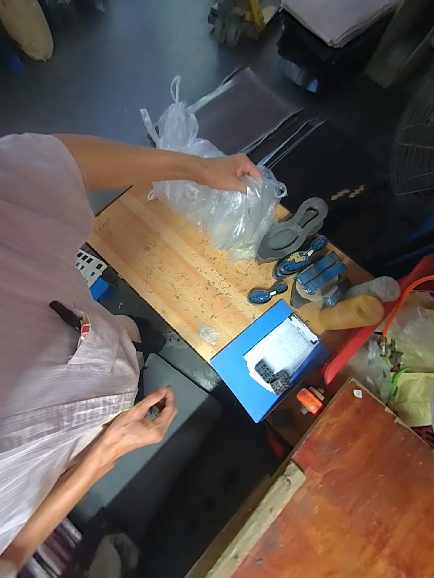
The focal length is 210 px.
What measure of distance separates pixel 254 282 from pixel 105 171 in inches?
20.52

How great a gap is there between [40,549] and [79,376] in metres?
1.293

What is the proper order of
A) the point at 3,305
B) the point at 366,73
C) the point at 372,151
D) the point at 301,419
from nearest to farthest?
the point at 3,305 < the point at 301,419 < the point at 372,151 < the point at 366,73

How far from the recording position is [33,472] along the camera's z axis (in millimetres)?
234

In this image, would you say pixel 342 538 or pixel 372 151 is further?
pixel 372 151

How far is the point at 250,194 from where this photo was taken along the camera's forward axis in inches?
15.91

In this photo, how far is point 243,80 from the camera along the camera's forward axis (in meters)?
1.474

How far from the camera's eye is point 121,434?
0.356 m

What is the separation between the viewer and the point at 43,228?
256mm

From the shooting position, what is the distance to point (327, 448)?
42.5 centimetres

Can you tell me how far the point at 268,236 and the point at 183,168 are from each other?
1.184 feet

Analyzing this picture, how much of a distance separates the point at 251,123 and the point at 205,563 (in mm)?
1945

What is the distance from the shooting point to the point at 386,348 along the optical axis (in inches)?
24.20

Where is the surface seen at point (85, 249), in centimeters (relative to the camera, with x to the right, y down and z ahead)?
(-92.1, -27.5, 146.4)

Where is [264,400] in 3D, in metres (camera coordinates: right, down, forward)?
(0.143, 0.338, 0.632)

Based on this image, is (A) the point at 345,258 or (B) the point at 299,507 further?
(A) the point at 345,258

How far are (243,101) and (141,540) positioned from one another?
263.9 centimetres

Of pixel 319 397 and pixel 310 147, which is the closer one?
pixel 319 397

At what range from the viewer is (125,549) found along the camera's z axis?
41.18 inches

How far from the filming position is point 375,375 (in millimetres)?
565

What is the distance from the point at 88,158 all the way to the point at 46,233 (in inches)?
6.54

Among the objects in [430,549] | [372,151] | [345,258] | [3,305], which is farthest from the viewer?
[372,151]

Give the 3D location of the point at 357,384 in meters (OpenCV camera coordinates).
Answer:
(0.307, 0.210, 0.457)
